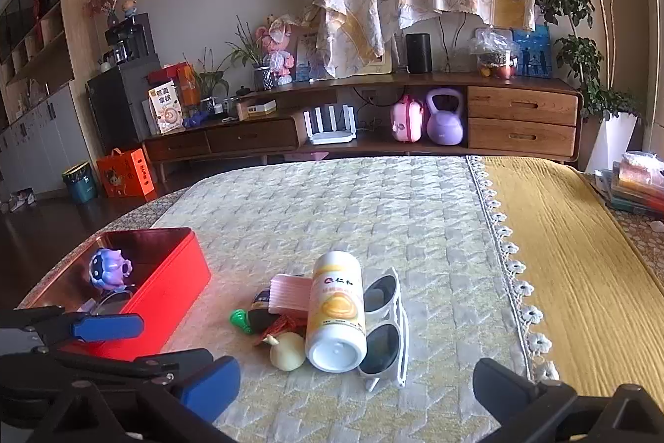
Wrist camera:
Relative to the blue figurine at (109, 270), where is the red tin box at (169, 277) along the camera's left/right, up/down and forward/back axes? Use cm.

Right 10.9 cm, down 0.8 cm, back 3.5 cm

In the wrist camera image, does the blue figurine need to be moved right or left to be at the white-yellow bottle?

Right

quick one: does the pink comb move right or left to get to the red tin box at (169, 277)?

Left

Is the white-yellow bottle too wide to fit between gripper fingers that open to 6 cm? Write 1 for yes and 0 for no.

0

